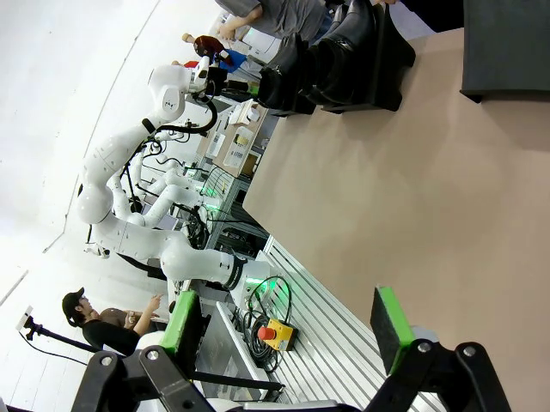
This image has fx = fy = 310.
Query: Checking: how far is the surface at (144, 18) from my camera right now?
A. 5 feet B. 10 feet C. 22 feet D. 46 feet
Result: B. 10 feet
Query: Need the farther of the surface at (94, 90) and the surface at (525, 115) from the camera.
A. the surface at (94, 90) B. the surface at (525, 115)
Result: A. the surface at (94, 90)
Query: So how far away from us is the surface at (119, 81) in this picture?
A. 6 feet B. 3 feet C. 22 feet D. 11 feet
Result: D. 11 feet
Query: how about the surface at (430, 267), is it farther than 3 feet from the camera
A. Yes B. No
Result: B. No
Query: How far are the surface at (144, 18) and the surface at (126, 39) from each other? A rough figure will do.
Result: 1 foot
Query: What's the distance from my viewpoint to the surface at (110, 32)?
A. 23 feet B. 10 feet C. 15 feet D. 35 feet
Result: B. 10 feet
